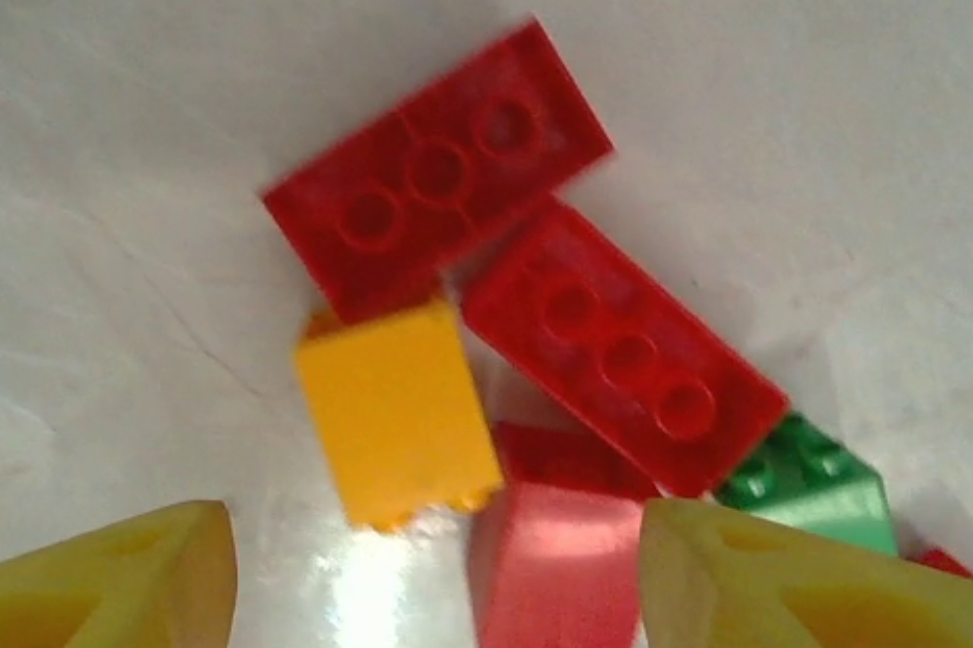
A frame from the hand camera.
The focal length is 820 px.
Prompt: Where in the image do you see a small red brick, and how far from the camera (in mm)? If something is missing from the image, reply "NOT_FOUND".
Response: [559, 576], 164 millimeters

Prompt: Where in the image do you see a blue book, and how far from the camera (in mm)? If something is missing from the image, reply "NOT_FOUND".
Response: NOT_FOUND

Prompt: Point to the yellow brick, then give the depth in mm. If something is missing from the image, reply "NOT_FOUND".
Response: [394, 407], 156 millimeters

